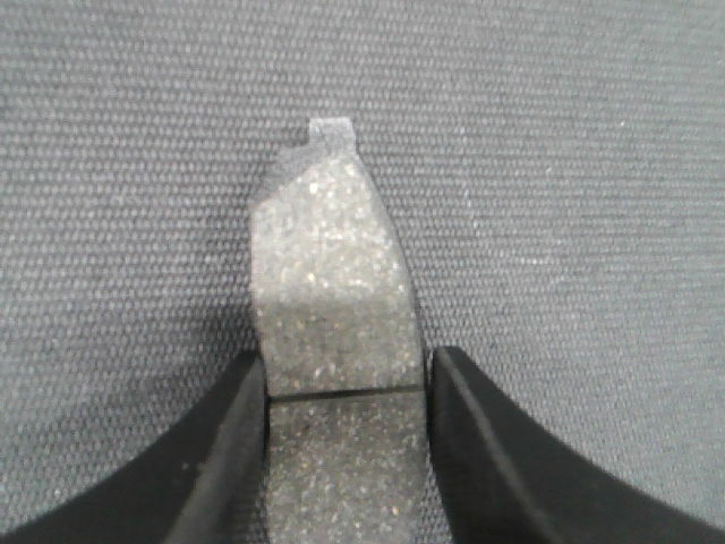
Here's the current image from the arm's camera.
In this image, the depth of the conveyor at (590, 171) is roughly 148 mm.
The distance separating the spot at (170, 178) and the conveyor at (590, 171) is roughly 106 mm.
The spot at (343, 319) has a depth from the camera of 104 mm.
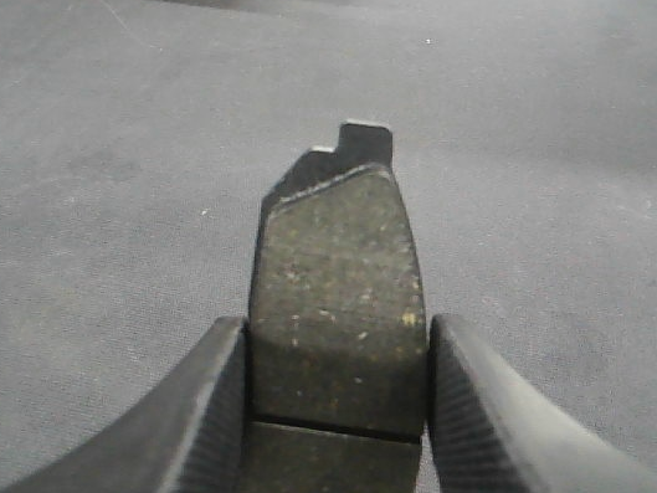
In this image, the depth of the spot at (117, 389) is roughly 414 mm.
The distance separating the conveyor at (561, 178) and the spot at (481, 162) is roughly 77 mm.
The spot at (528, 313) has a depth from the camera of 463 mm.
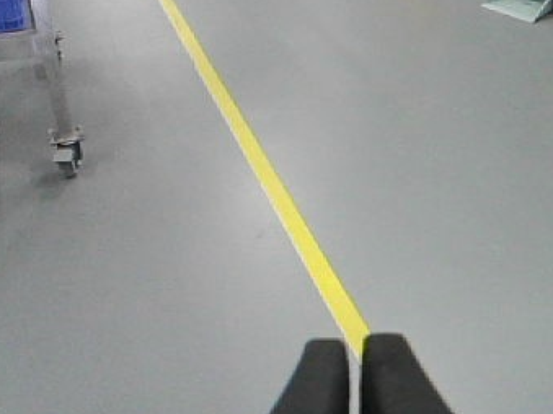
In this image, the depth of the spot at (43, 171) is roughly 2176 mm.
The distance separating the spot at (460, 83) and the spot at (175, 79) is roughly 930 mm.
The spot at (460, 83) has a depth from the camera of 2574 mm.
